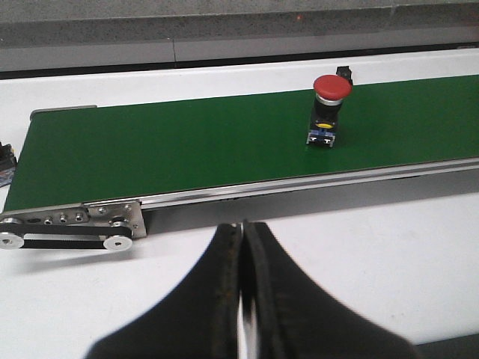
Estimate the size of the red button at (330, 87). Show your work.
Real span ≈ 3.7 cm
Opposite edges: (313, 87), (351, 87)
Apparent span = 351 - 313 = 38 px
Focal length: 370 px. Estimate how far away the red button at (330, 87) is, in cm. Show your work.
Distance from the camera = focal length × real span / apparent span = 370 × 3.7 / 38 = 36.0 cm
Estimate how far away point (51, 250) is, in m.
0.40
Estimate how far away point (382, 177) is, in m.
0.41
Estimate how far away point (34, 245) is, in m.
0.36
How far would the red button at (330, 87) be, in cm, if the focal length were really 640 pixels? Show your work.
Distance from the camera = focal length × real span / apparent span = 640 × 3.7 / 38 = 62.3 cm
